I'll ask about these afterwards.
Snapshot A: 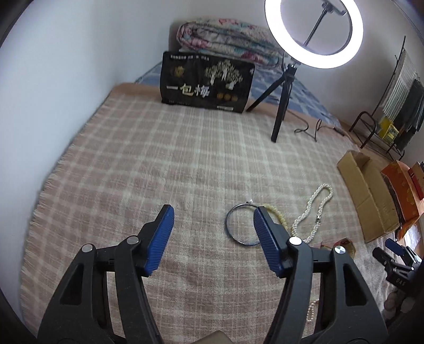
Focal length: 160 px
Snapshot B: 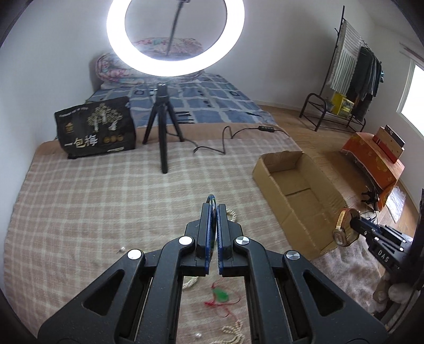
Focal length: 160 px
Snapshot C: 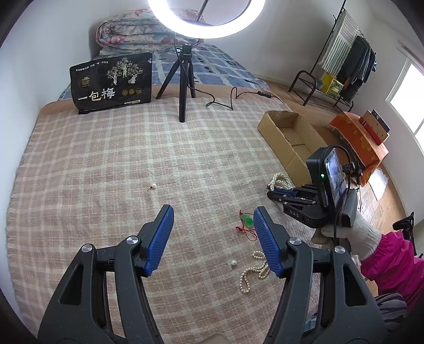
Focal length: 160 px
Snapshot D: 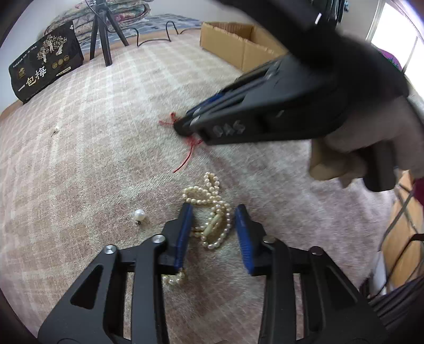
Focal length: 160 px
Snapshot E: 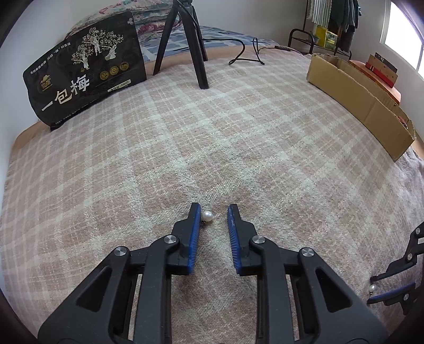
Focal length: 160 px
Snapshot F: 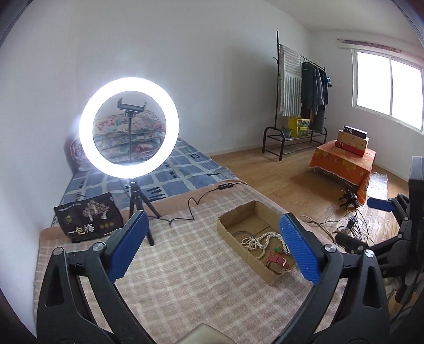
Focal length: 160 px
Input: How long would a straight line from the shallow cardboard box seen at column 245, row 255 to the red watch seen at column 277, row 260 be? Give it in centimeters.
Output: 9 cm
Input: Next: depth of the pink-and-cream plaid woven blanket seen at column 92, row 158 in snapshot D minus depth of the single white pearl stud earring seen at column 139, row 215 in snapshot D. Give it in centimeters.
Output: 2 cm
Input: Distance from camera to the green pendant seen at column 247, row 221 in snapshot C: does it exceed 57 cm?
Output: No
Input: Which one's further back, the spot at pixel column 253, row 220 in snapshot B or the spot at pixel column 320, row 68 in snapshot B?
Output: The spot at pixel column 320, row 68 in snapshot B
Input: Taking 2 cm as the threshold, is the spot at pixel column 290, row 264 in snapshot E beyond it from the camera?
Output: Yes
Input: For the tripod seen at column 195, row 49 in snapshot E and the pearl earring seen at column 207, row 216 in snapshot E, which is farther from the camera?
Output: The tripod
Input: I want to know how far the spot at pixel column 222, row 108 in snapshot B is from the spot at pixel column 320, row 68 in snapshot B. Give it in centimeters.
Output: 191 cm
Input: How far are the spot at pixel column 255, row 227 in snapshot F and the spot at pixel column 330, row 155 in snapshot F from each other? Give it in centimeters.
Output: 142 cm
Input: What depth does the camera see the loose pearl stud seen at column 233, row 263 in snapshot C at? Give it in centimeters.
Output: 23 cm
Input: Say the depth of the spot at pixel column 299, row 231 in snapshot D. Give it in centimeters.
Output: 12 cm
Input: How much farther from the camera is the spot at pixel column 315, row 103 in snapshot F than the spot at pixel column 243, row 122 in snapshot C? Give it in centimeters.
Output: 135 cm
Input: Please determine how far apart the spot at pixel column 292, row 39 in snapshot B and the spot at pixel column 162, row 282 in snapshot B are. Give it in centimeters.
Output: 210 cm
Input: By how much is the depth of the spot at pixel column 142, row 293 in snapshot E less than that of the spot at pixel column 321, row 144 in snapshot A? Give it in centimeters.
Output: 39 cm
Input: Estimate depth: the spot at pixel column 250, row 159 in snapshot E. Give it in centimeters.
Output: 15 cm
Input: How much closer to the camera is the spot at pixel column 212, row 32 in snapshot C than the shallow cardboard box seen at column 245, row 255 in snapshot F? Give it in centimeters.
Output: 9 cm
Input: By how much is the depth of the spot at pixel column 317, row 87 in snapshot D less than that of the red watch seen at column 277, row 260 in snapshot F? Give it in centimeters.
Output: 28 cm
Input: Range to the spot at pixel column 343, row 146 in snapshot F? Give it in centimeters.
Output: 145 cm
